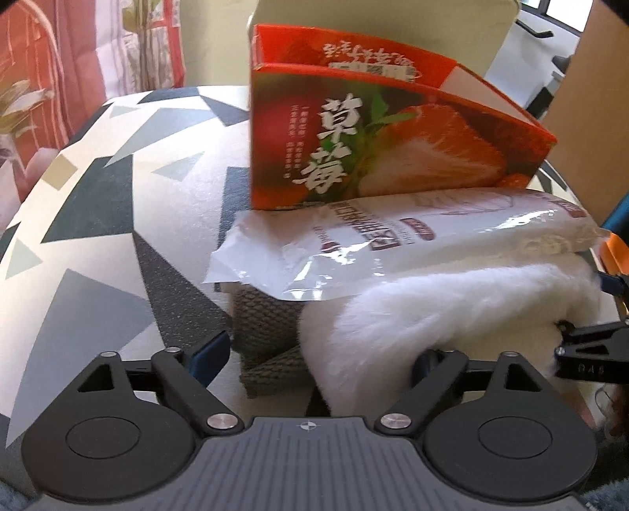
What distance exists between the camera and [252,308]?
0.14 metres

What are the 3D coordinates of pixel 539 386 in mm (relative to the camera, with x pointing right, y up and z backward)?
(70, -37, -63)

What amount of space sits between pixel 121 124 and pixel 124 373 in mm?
414

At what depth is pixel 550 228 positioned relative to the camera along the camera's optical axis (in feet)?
0.48

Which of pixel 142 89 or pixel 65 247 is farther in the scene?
pixel 142 89

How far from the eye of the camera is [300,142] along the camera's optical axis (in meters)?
0.20

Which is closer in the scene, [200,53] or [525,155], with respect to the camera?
[525,155]

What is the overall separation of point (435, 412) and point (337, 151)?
0.632ft

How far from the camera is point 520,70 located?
0.86 meters

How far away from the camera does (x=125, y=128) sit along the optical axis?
0.32 meters

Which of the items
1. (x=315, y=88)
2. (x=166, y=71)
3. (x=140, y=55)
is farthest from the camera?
(x=166, y=71)

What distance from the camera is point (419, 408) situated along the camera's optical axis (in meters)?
0.06

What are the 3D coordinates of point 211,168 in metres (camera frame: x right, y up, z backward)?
(-0.101, 0.098, -0.281)

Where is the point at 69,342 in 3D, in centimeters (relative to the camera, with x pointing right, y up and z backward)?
(-17.4, -5.7, -15.5)

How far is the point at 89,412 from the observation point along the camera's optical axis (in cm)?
5.1

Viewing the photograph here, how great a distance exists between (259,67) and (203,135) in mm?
199

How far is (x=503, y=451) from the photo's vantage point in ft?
0.14

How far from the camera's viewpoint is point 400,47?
31.6 centimetres

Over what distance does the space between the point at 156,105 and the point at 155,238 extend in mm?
297

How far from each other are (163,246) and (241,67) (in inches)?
60.97

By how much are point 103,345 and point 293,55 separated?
0.39 m

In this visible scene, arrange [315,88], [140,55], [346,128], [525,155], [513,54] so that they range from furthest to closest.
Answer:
[513,54]
[140,55]
[525,155]
[346,128]
[315,88]

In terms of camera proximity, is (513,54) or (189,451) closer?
(189,451)
